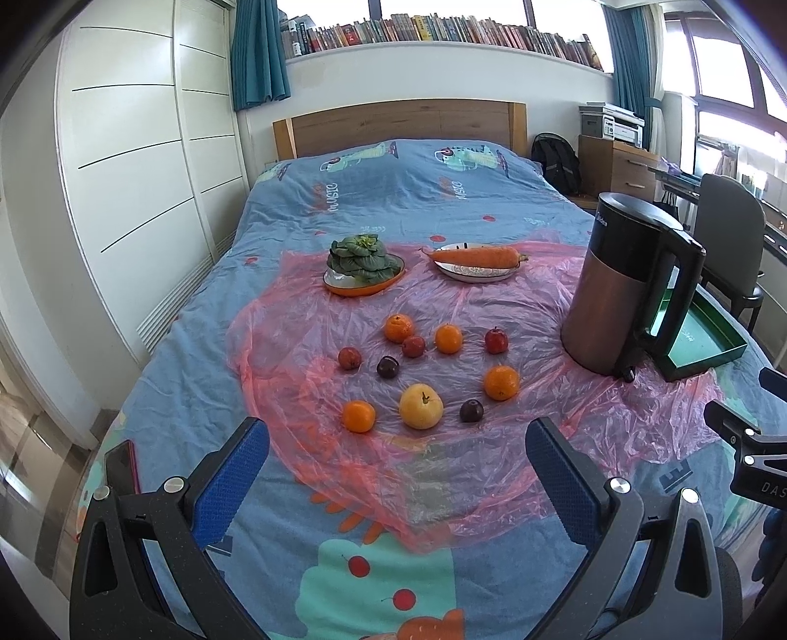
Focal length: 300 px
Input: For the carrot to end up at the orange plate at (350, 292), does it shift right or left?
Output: left
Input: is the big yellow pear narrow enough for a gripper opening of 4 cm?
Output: No.
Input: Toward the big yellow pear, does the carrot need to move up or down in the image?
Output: down
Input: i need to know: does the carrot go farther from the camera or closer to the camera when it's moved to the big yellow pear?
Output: closer
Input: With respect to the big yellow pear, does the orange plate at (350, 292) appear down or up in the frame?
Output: up
